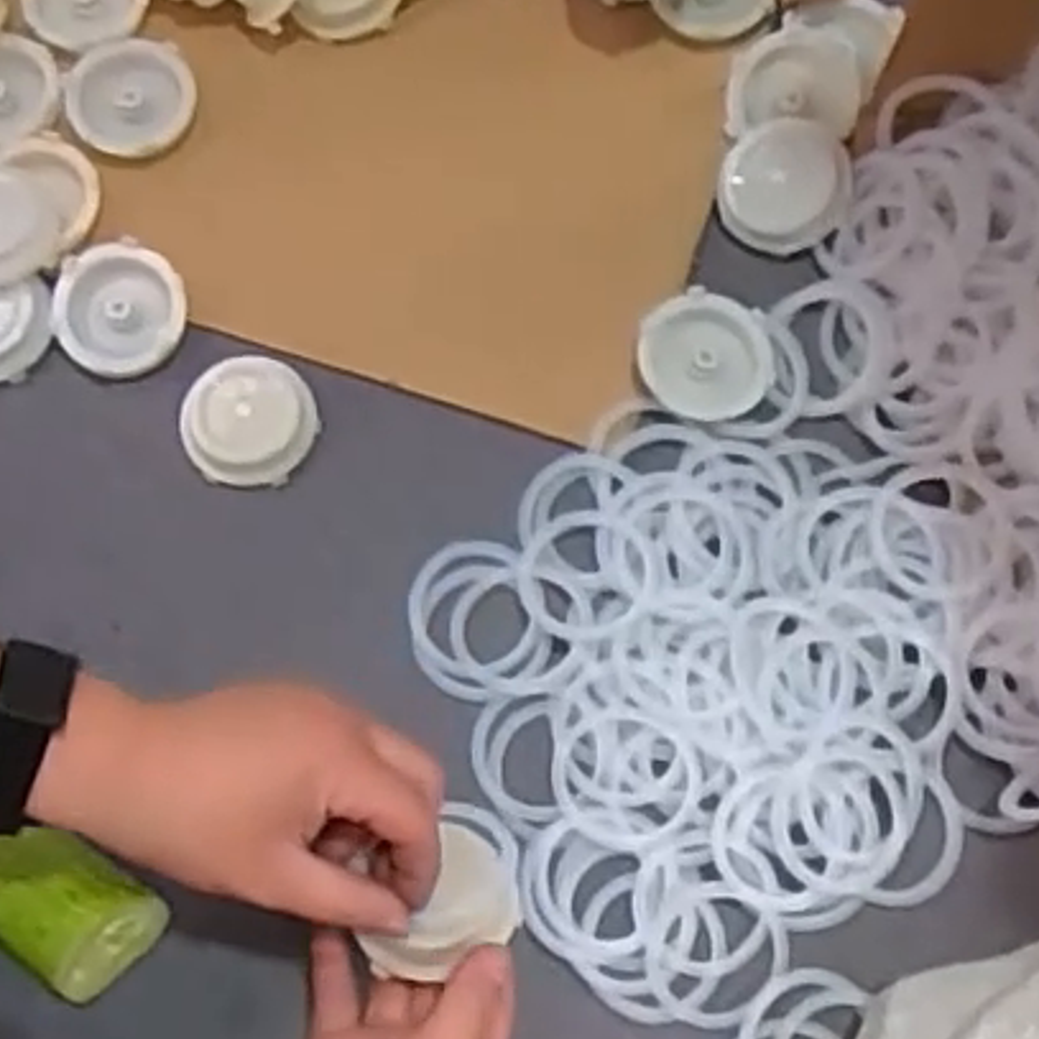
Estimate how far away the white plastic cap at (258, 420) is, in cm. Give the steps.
Edges: (177, 420), (320, 420)
True size ≈ 6.2 cm
Size in pixels = 320 − 177 = 143 px
Focal length ≈ 1450 px
Depth = focal length × true size ÷ size in pixels = 1450 × 6.2 ÷ 143 = 62.9 cm
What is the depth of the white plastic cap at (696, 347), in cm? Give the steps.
Edges: (634, 356), (775, 356)
True size ≈ 6.1 cm
Size in pixels = 775 − 634 = 141 px
Depth = focal length × true size ÷ size in pixels = 1450 × 6.1 ÷ 141 = 62.7 cm
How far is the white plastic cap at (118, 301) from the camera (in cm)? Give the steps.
Edges: (118, 240), (118, 379)
True size ≈ 6.1 cm
Size in pixels = 379 − 240 = 139 px
Depth = focal length × true size ÷ size in pixels = 1450 × 6.1 ÷ 139 = 63.6 cm
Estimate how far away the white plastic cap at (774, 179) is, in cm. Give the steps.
Edges: (782, 118), (782, 255)
True size ≈ 6.1 cm
Size in pixels = 255 − 118 = 137 px
Depth = focal length × true size ÷ size in pixels = 1450 × 6.1 ÷ 137 = 64.6 cm
